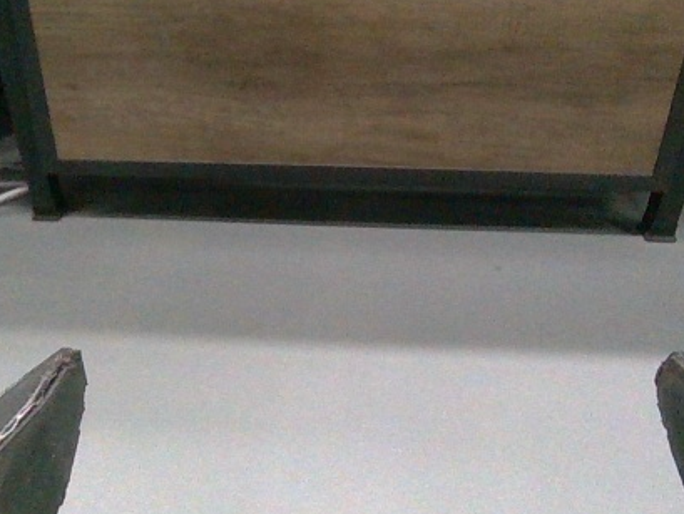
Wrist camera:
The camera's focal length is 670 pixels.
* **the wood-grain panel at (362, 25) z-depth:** 95.5cm
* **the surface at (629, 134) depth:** 103.8cm
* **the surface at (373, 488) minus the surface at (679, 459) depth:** 62.2cm
